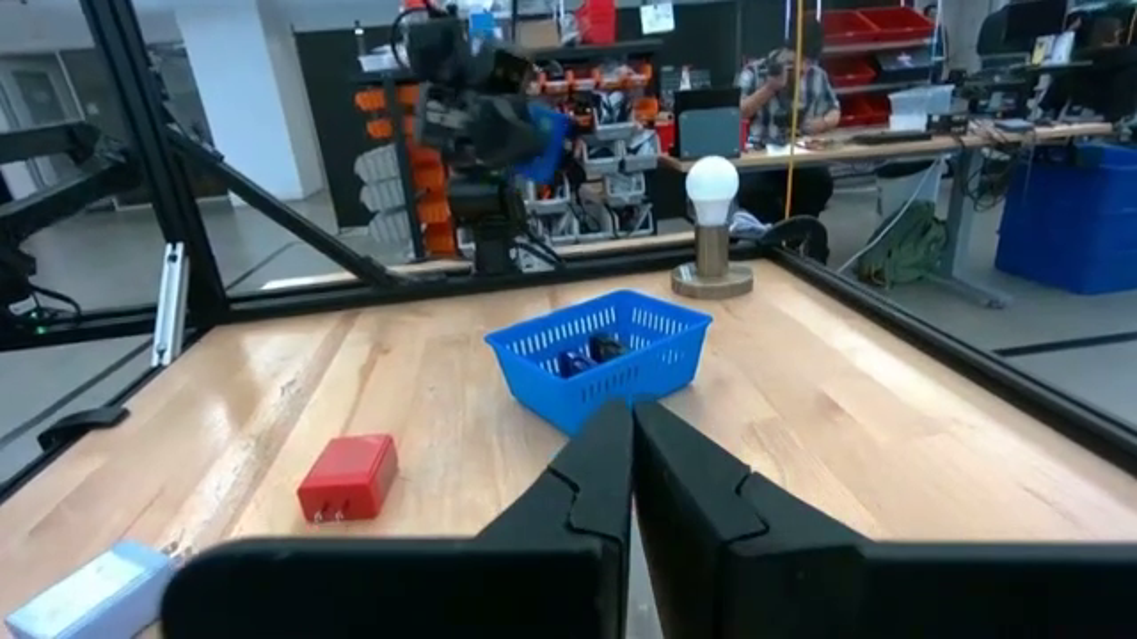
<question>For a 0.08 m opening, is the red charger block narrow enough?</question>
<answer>yep</answer>
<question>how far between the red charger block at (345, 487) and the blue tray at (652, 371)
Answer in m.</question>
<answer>0.222 m</answer>
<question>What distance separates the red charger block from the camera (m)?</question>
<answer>0.343 m</answer>
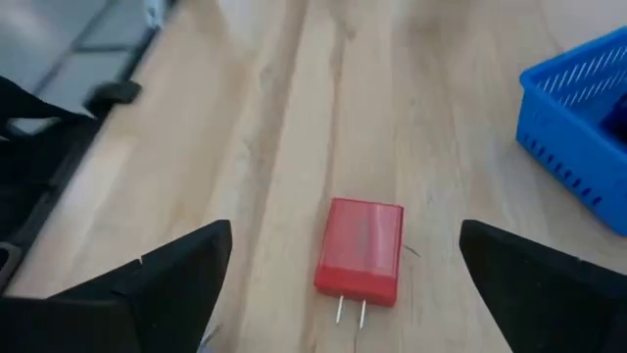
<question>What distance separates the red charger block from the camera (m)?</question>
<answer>0.170 m</answer>
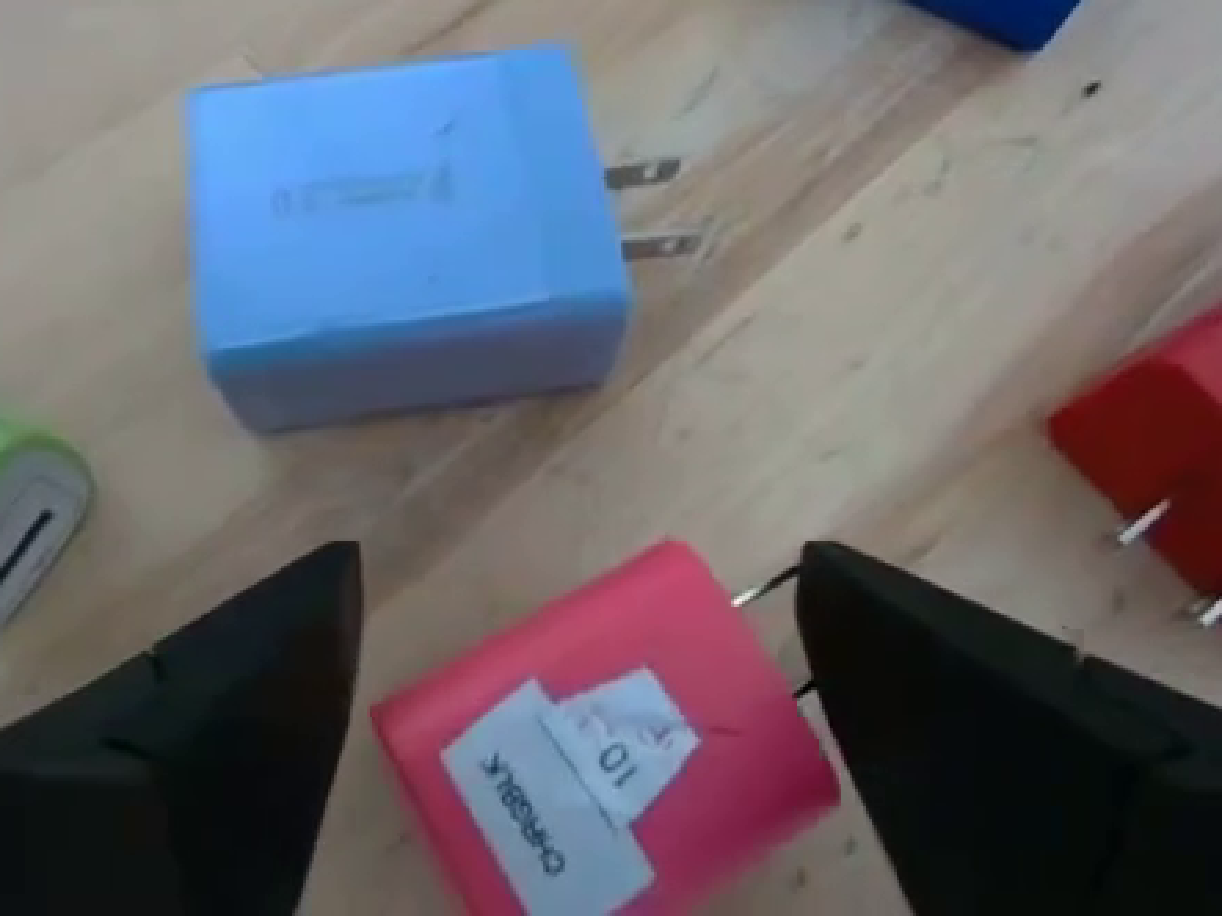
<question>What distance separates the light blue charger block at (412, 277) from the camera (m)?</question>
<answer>0.109 m</answer>
